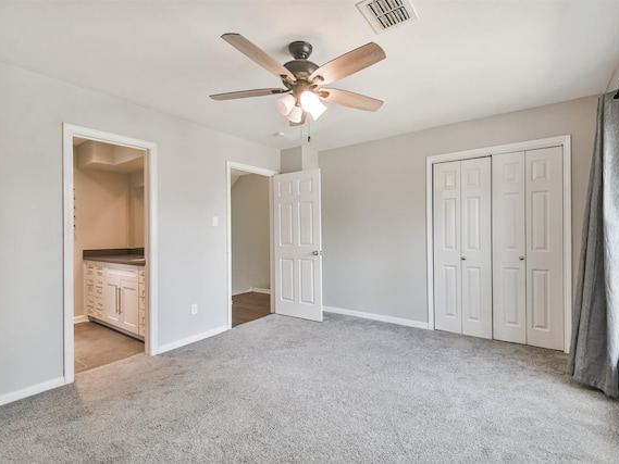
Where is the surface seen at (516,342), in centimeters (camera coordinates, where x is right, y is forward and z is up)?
(211, 322, -113)

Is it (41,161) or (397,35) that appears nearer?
(397,35)

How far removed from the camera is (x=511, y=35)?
1935mm

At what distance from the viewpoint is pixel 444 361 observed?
2843mm

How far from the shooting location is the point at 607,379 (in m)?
2.14

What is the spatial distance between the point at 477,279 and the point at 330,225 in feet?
6.59

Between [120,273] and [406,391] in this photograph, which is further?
[120,273]

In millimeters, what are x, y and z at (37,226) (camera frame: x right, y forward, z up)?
(-2018, 2455, 40)

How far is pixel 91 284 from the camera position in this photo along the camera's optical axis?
14.1ft

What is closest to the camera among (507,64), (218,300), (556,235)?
(507,64)

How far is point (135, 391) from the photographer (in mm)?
2425

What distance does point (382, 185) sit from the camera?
4102mm

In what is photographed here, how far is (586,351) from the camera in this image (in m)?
2.27

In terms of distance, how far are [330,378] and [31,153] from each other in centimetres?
282

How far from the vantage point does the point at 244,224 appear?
6488 millimetres

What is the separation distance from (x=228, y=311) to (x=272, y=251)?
1.11 meters

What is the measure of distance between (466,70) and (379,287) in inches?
104

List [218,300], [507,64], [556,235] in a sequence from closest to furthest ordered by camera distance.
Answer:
[507,64]
[556,235]
[218,300]

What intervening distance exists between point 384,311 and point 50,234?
349cm

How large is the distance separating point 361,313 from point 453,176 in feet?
6.82

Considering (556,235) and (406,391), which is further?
(556,235)

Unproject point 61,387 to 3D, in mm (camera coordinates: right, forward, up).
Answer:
(-1891, 2517, -1189)

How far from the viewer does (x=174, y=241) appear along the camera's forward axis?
334cm
